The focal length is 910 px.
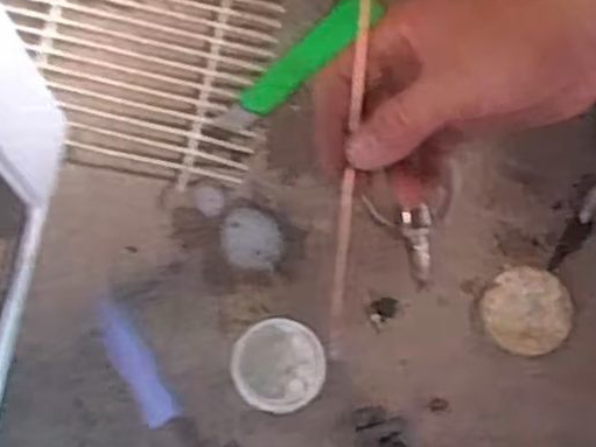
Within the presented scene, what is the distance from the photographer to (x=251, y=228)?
0.61 meters

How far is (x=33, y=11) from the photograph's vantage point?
626 mm

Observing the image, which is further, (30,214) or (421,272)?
(421,272)

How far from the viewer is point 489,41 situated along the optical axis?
39.6 centimetres

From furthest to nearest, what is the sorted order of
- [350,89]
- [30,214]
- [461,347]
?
1. [461,347]
2. [30,214]
3. [350,89]

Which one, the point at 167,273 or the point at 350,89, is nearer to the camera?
the point at 350,89

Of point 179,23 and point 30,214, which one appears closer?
point 30,214

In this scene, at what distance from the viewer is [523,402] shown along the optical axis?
591 mm

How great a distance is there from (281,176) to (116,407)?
19.0cm

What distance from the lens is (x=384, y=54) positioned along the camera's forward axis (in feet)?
1.39

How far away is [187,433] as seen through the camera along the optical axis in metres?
0.32

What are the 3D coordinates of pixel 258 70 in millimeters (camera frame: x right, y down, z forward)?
(-28, -108, 643)

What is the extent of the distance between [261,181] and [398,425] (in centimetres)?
18.5

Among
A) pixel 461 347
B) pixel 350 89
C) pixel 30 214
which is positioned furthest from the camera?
pixel 461 347

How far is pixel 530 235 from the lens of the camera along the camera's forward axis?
2.037ft

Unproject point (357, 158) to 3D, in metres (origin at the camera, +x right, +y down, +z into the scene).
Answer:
(0.028, -0.030, 0.423)

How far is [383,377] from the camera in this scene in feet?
1.93

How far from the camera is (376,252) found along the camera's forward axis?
0.61 m

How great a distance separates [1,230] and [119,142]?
0.331ft

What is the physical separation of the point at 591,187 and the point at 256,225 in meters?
0.23

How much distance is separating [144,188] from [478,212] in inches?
8.98

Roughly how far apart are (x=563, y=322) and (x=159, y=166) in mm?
287

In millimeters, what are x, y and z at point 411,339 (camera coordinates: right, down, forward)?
(74, 76, 599)
